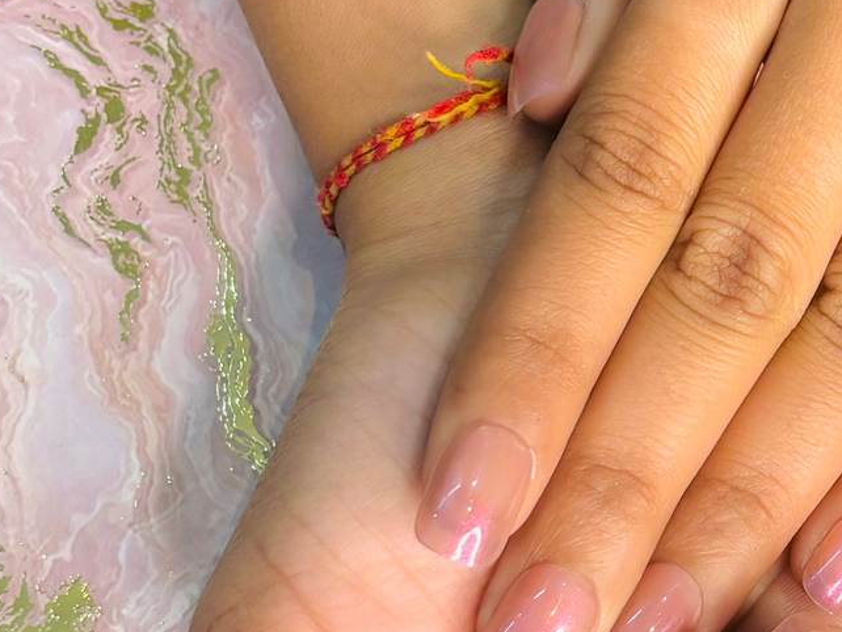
distance from camera to the braided red thread bracelet at (416, 125) ... 30.8 centimeters
